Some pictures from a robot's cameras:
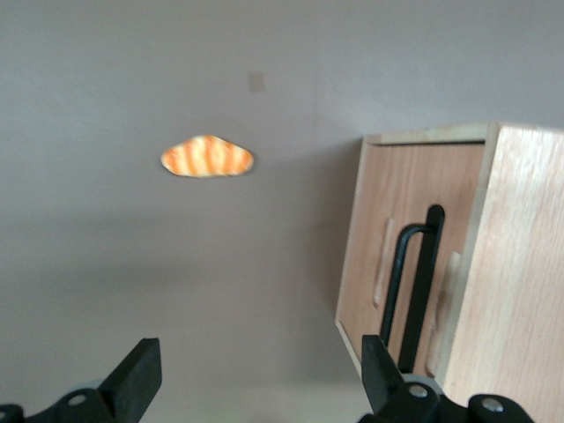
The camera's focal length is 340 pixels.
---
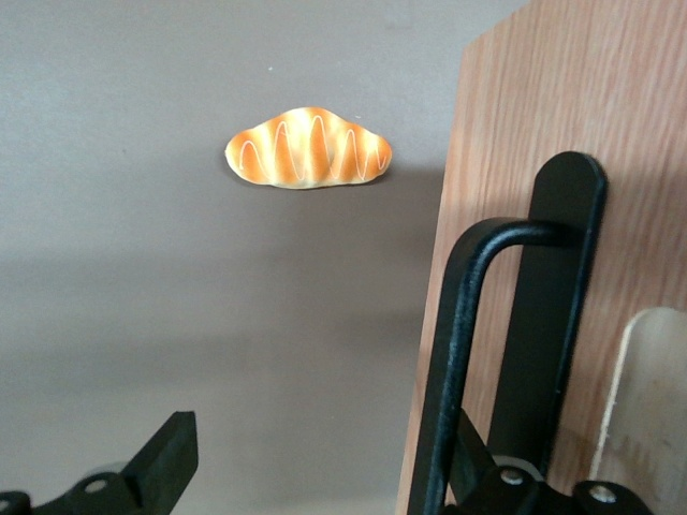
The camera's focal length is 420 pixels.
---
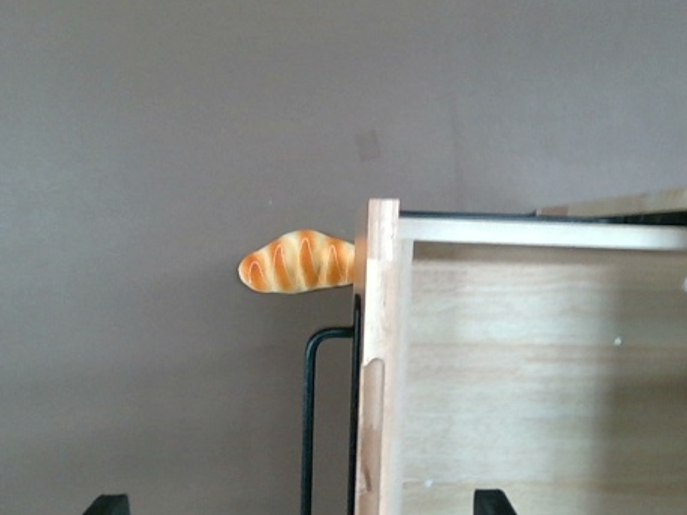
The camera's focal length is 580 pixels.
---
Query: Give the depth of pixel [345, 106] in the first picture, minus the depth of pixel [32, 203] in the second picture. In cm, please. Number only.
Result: 22.9
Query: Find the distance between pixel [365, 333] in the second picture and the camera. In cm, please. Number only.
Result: 39.9
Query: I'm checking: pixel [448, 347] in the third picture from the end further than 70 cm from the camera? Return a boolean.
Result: False
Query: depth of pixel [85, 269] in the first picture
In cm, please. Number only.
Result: 56.8
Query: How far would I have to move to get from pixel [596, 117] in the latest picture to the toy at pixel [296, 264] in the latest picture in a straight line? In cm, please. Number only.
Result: 35.9
